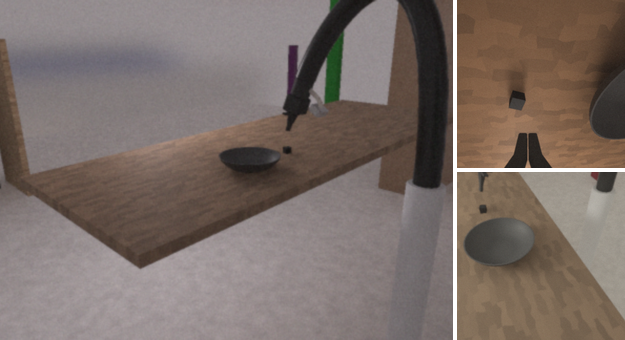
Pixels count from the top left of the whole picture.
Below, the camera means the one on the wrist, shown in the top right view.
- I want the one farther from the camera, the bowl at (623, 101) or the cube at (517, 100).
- The bowl
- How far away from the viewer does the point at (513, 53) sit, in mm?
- 134 mm
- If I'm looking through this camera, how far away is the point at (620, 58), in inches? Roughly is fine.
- 7 in
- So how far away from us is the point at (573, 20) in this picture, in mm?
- 134 mm
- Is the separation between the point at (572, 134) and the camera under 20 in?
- Yes
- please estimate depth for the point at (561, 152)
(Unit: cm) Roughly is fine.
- 29 cm
